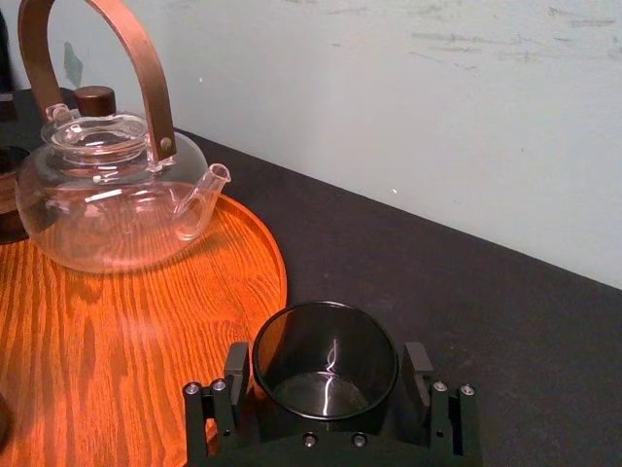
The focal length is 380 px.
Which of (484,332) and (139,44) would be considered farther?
(484,332)

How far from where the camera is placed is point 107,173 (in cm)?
26.1

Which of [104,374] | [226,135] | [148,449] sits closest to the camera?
[148,449]

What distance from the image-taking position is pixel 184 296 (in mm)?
275

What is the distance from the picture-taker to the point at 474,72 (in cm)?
31.1

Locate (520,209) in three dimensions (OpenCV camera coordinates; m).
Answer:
(0.184, -0.026, 0.337)

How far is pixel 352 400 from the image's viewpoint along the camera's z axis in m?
0.198

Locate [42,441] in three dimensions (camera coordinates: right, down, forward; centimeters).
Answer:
(-13.5, 10.0, 18.9)

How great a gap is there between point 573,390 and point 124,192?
0.315 m

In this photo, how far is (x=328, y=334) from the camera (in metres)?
0.204

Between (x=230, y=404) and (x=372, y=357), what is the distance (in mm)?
76

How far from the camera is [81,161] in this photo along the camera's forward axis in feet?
0.855

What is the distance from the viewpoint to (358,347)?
0.199 meters

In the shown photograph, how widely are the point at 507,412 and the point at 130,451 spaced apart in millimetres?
203

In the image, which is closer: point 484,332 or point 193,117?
point 484,332

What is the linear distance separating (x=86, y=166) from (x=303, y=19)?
9.95 inches

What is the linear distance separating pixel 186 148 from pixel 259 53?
0.194 m

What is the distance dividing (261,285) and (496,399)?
0.170m

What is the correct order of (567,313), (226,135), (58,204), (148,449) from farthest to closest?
1. (226,135)
2. (567,313)
3. (58,204)
4. (148,449)

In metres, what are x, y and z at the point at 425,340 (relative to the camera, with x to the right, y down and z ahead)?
(0.075, 0.068, 0.257)

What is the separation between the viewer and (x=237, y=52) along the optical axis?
0.446 metres

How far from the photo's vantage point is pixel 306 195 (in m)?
0.418

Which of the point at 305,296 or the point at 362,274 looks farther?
the point at 362,274
